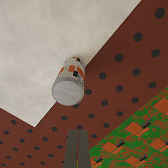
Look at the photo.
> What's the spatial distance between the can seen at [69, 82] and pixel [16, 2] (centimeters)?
approx. 21.8 cm
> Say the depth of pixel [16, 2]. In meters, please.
approx. 0.269 m
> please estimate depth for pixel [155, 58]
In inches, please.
approx. 12.6 in
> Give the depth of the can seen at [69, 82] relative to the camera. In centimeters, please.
approx. 20.0 cm
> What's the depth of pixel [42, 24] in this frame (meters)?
approx. 0.287 m
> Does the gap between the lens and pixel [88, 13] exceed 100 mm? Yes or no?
yes
